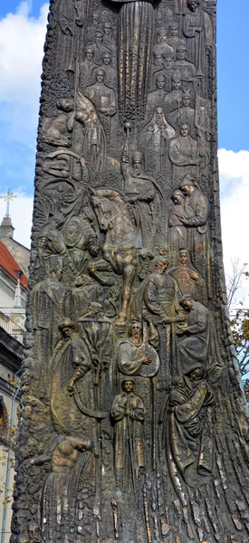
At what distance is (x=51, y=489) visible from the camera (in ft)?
24.9

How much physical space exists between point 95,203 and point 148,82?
160cm

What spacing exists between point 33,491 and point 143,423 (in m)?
1.23

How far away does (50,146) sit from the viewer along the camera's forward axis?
8.96 metres

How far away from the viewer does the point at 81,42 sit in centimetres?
935

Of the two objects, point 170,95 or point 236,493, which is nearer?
point 236,493

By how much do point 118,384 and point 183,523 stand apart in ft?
4.75

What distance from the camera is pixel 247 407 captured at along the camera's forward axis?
8.12m

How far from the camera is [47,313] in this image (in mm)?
8328

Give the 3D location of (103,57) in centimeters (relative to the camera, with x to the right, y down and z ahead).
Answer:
(-24, -242, 927)

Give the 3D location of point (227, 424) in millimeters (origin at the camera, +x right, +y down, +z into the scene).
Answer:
(1014, 1508, 8047)

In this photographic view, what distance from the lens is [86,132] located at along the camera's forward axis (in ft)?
29.5

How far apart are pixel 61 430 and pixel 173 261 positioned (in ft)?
6.91

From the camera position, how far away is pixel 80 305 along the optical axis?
837 centimetres

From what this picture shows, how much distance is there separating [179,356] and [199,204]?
1677 mm

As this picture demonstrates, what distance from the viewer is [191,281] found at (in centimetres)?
851

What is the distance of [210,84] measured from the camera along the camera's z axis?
9320 mm

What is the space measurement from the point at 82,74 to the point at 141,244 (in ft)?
7.01

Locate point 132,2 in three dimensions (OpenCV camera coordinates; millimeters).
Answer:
(93, -3068, 9328)
